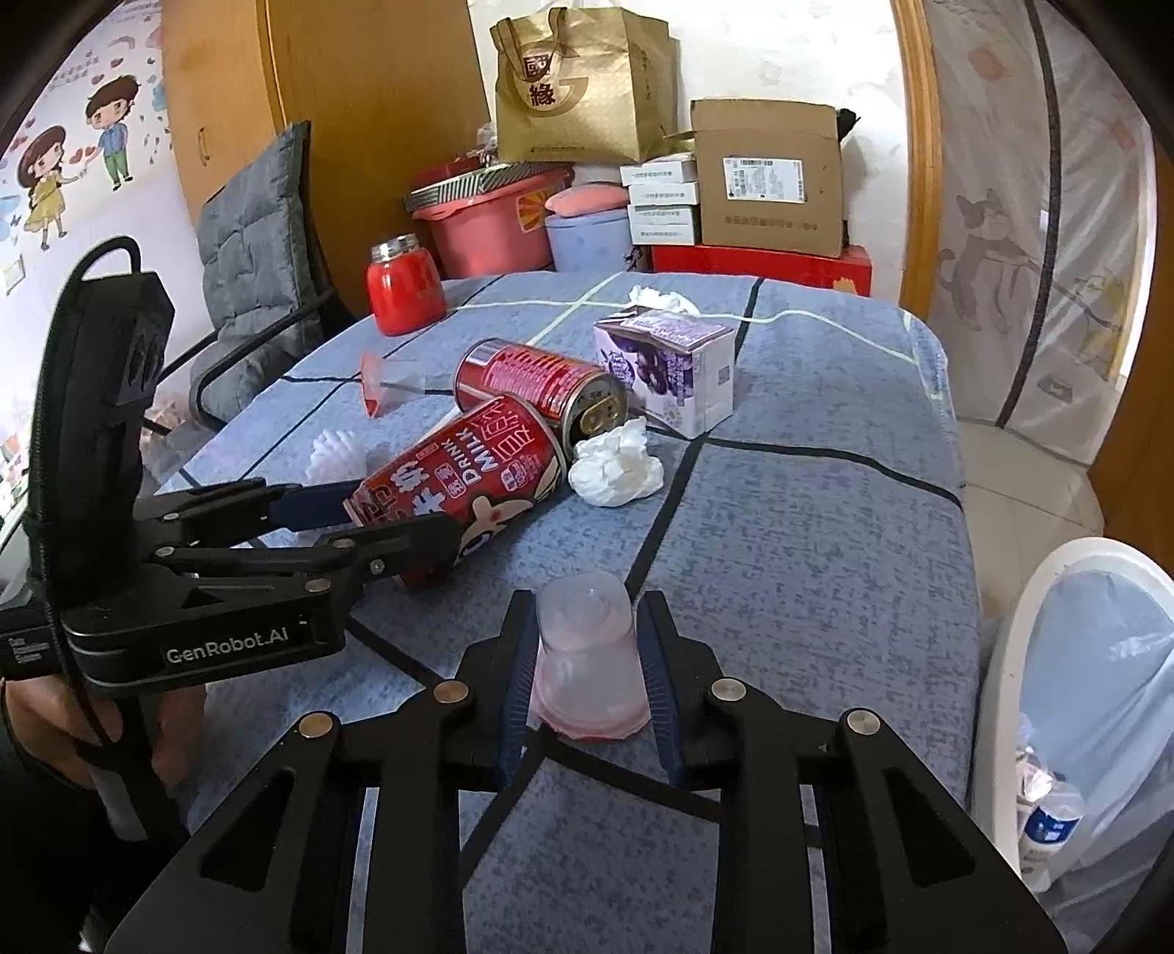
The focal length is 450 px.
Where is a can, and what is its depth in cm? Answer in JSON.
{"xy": [495, 461], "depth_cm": 17.7}
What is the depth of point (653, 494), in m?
0.201
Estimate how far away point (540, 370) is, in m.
0.207
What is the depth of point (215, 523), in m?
0.135
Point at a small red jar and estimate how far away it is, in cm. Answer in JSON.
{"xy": [405, 293], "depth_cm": 41.5}
